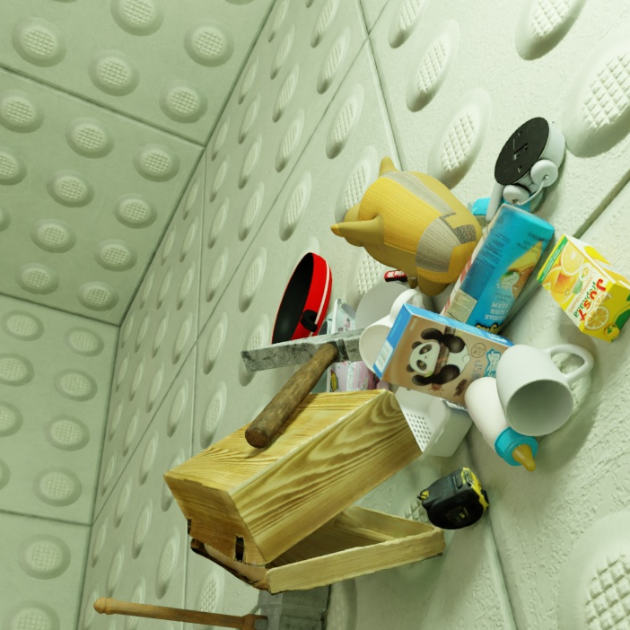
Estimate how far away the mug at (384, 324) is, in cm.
109.9
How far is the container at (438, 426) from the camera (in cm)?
104.1
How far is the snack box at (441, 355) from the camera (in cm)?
95.0
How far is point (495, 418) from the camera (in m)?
0.874
